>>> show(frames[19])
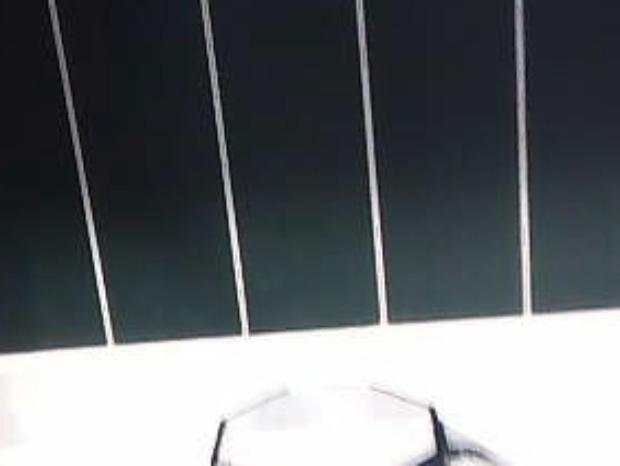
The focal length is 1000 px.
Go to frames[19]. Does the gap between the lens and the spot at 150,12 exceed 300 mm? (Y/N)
Y
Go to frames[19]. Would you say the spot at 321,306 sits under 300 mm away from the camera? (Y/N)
N
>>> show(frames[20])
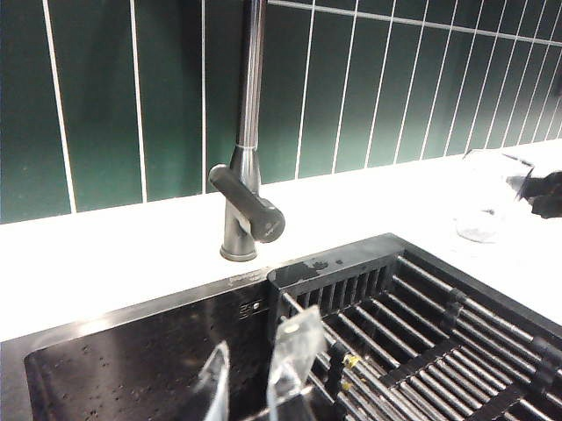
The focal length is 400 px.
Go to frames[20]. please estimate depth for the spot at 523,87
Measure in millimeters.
Its depth is about 919 mm.
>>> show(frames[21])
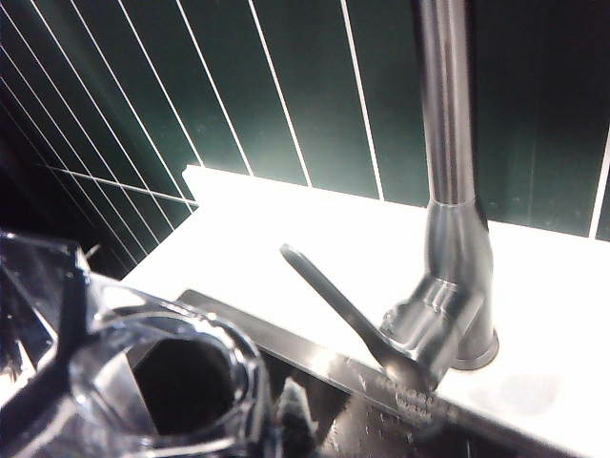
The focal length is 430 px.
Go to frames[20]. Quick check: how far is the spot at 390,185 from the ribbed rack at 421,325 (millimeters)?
Just about 295 mm.
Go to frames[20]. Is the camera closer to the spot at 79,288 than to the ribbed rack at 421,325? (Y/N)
Y
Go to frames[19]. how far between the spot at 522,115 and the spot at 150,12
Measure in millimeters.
Approximately 195 mm.
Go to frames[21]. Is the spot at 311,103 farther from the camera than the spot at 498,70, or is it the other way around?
The spot at 311,103, by depth.
